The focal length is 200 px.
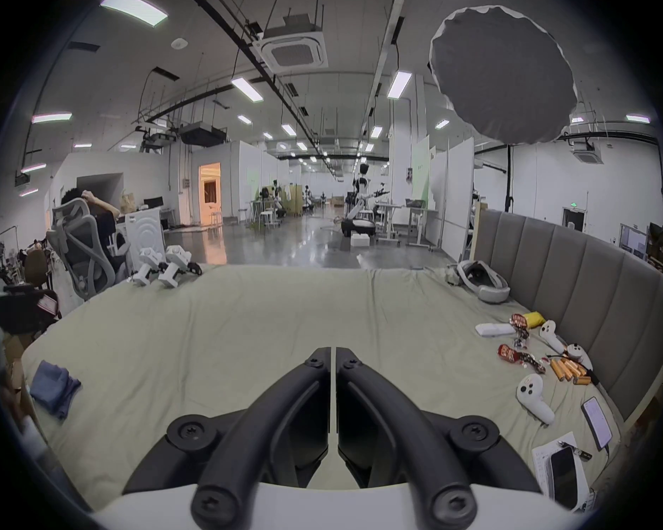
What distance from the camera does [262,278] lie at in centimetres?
86.2

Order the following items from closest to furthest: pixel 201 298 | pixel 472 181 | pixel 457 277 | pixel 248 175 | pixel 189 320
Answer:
pixel 189 320 < pixel 201 298 < pixel 457 277 < pixel 472 181 < pixel 248 175

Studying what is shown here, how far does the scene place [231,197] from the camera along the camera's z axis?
6279mm

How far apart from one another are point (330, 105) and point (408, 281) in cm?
756.2

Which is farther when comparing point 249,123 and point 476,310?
point 249,123

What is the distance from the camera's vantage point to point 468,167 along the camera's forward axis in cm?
201.9

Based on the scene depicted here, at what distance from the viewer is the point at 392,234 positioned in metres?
4.288

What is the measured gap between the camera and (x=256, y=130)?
610.4 cm

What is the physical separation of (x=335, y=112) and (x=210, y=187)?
5.350m

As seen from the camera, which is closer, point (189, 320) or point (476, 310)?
point (189, 320)

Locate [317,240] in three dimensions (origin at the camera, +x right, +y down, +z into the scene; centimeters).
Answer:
(-28.8, -48.4, 402.5)

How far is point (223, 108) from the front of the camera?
4.776 m

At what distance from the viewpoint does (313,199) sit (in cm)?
678.1

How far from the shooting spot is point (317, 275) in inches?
35.43

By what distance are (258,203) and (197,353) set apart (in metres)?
6.572

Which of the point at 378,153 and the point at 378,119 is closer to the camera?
the point at 378,119

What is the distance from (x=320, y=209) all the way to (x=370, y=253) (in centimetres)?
412.7

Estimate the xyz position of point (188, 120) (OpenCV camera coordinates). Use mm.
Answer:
(-4860, -4922, 4503)

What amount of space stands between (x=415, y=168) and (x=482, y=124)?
3527mm

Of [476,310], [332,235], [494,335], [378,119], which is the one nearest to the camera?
[494,335]

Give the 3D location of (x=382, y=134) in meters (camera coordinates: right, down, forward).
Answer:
(1.819, -4.698, 6.108)

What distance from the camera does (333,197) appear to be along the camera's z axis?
6.741m

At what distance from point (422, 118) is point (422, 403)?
686.6 centimetres
